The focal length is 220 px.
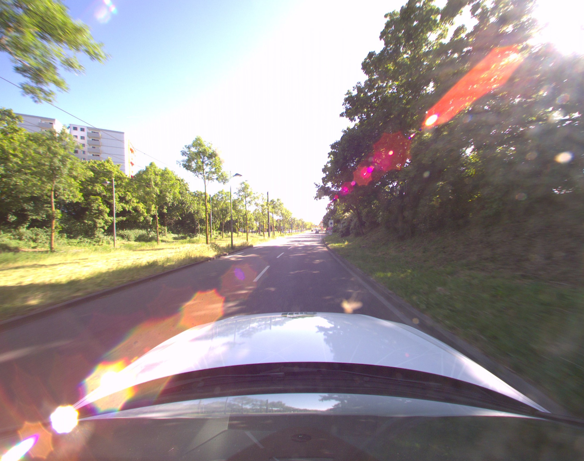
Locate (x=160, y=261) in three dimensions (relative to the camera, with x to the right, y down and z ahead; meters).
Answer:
(-5.53, 1.31, 8.92)

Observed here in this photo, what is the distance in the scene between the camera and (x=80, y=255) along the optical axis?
14.5 meters

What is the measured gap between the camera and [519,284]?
13.5 ft

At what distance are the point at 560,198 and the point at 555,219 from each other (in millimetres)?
986

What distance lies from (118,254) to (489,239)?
20.8m

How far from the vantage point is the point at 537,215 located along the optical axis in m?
6.78

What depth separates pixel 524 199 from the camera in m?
6.92

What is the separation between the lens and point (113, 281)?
244 inches

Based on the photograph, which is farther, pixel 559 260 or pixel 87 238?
pixel 87 238

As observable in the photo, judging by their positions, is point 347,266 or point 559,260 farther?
point 347,266

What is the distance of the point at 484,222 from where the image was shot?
27.5ft

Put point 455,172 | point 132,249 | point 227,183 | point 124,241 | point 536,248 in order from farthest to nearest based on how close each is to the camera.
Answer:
point 124,241 → point 132,249 → point 227,183 → point 455,172 → point 536,248

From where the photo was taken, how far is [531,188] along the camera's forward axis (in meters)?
6.74

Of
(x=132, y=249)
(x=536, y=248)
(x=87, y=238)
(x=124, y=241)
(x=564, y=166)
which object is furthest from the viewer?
(x=124, y=241)

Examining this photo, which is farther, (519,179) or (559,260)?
(519,179)

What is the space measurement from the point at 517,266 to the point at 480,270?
2.28 ft

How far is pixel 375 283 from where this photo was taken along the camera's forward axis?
5.66m

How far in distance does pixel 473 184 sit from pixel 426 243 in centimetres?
291

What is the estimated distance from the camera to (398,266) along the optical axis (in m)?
7.23

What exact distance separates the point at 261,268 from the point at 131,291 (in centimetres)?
435

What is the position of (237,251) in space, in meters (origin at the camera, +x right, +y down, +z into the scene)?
(-4.43, 1.69, 16.57)

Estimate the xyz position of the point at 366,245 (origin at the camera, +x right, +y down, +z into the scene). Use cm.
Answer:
(508, 120, 1578)

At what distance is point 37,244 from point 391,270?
3334cm
